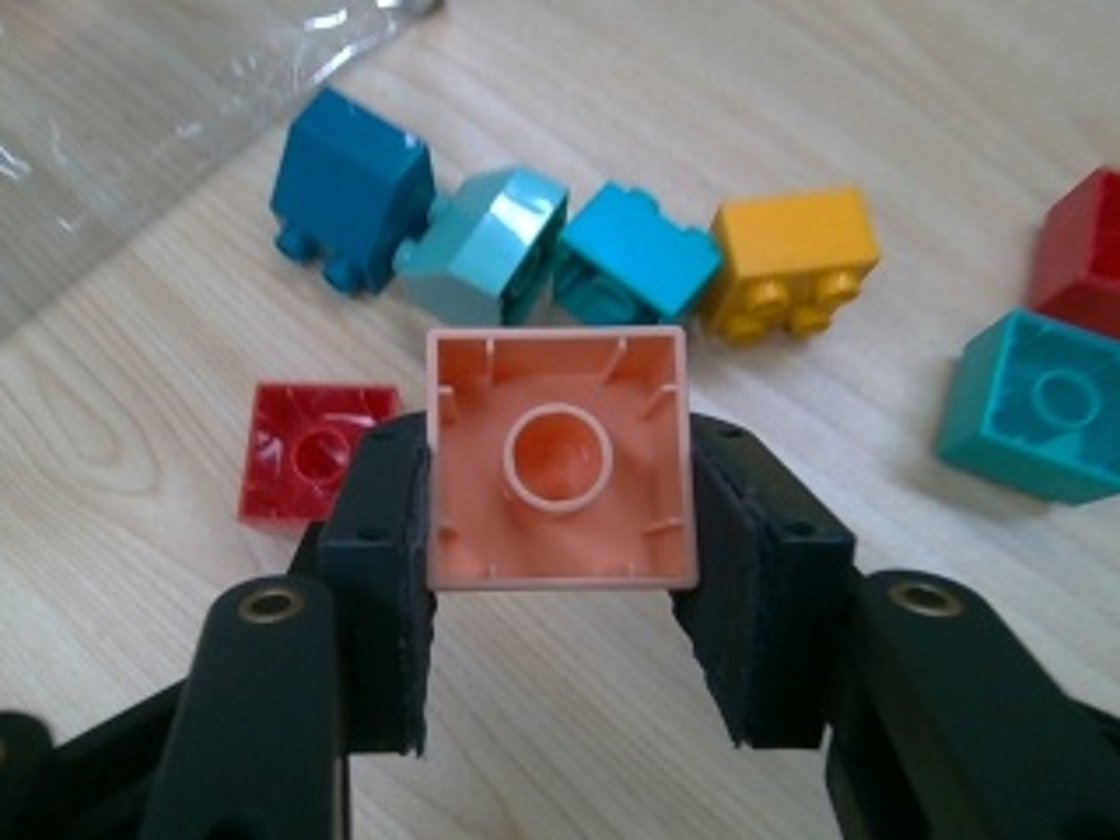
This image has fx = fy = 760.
In the real world, how wide is the yellow brick at pixel (x=796, y=257)?
A. 0.056 meters
B. 0.019 meters
C. 0.033 meters
C
Looking at this photo, is the orange building brick at pixel (x=558, y=460) or the dark blue brick at pixel (x=348, y=187) farther from where the picture was taken?
A. the orange building brick
B. the dark blue brick
B
For this image, determine the depth of the yellow brick at pixel (x=796, y=257).
A. 1.560 meters
B. 0.161 meters
C. 0.732 meters
D. 0.343 meters
B
Looking at this photo, what's the depth of the red brick at pixel (x=316, y=453)?
A. 0.086 meters
B. 0.023 meters
C. 0.044 meters
D. 0.167 meters
D
